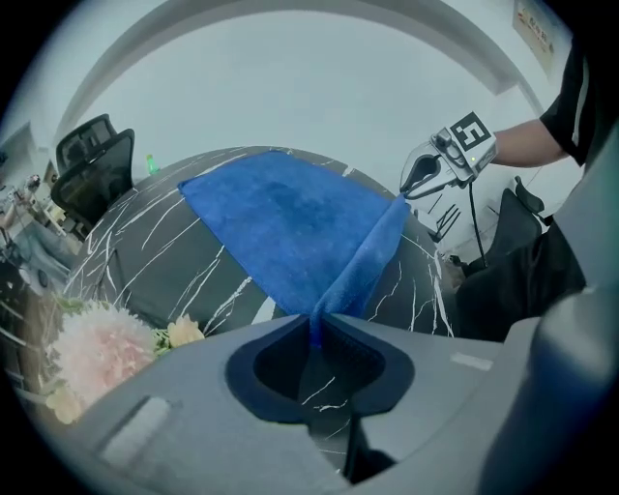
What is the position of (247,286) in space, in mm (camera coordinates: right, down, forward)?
(-71, 47, 151)

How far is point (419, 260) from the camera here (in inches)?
7.99

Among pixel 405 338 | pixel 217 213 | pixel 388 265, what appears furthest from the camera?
pixel 217 213

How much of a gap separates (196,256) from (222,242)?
0.132 feet

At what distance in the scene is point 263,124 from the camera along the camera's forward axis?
1.957 ft

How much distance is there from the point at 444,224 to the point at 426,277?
0.902 metres

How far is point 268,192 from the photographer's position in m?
0.256

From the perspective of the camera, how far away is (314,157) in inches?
15.96

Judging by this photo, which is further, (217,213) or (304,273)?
(217,213)

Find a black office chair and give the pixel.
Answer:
[91,160]

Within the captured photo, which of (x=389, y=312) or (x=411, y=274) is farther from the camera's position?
(x=411, y=274)

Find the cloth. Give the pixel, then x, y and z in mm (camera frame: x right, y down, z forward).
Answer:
(281, 213), at (-47, -50, 227)

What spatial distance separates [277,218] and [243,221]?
0.170 feet

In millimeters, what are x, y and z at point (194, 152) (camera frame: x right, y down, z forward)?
(-710, -562, 660)

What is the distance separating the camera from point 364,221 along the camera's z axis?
238 millimetres

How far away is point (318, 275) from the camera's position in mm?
169

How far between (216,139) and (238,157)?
1.796 feet

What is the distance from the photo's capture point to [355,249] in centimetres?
19.8

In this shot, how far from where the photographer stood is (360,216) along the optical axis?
24.6 cm
